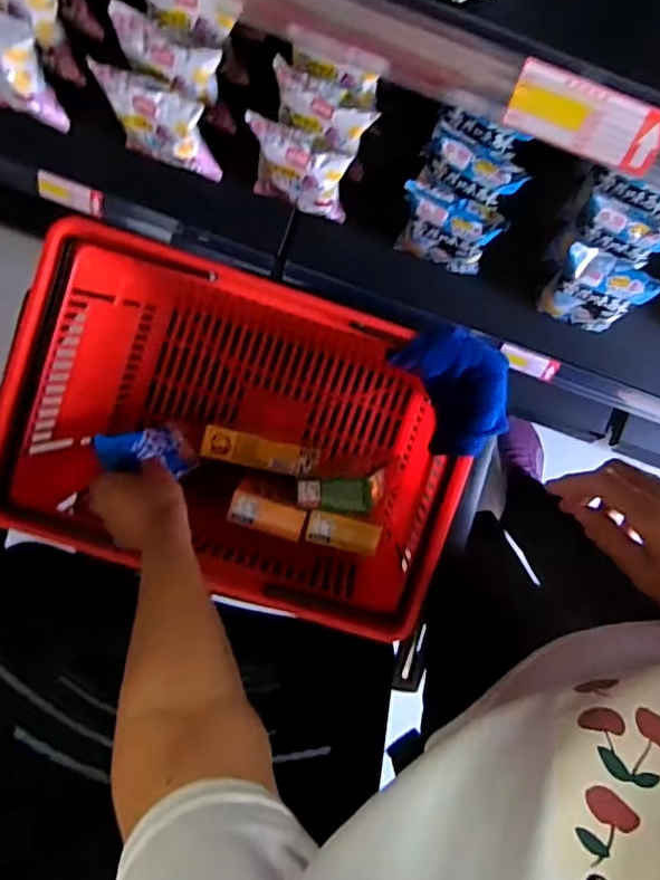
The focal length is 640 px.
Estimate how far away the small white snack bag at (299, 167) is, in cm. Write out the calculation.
Edge pixels: (245, 118), (353, 159)
True span ≈ 15.6 cm
Span in pixels = √((353 - 245)² + (159 - 118)²) = 116 px
Depth = focal length · true span / span in pixels = 640 · 15.6 / 116 = 86.1 cm
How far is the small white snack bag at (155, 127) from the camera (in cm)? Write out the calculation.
Edge pixels: (88, 58), (221, 179)
True span ≈ 23.7 cm
Span in pixels = √((221 - 88)² + (179 - 58)²) = 180 px
Depth = focal length · true span / span in pixels = 640 · 23.7 / 180 = 84.3 cm
